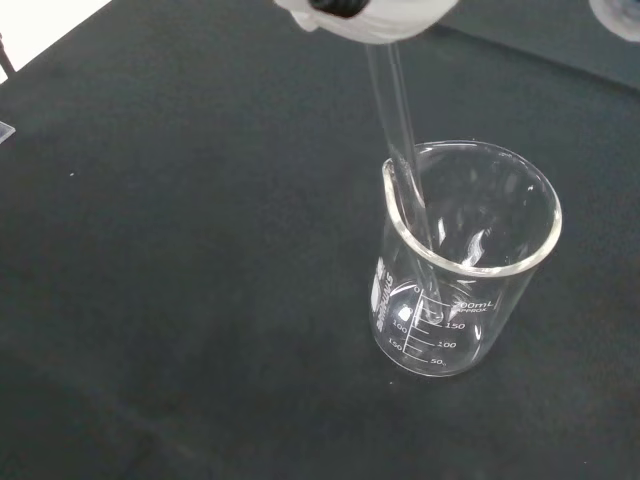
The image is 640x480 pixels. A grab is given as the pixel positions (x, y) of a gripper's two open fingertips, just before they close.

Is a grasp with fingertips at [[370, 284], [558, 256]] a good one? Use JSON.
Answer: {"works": true}

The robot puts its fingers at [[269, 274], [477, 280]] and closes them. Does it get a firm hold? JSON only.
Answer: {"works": false, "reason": "slips"}

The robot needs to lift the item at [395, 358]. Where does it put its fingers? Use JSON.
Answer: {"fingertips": [[353, 209], [556, 280]]}

